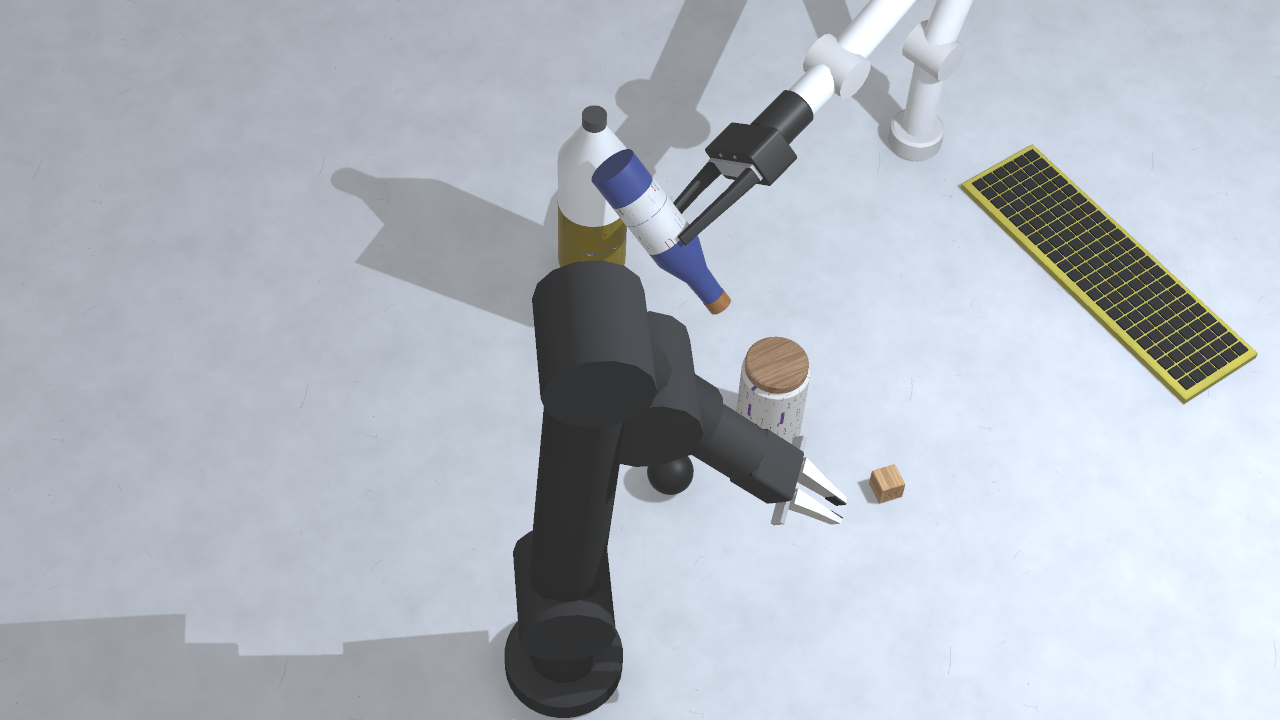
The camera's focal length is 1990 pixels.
depth at the ball at (671, 476) (feet): 7.8
camera-to-keyboard at (1109, 273) distance (feet): 8.6
the block at (887, 483) observed depth (feet): 7.9
the bottle at (657, 225) depth estimate (feet): 7.7
distance the bottle at (657, 225) to the block at (887, 483) (feet): 1.4
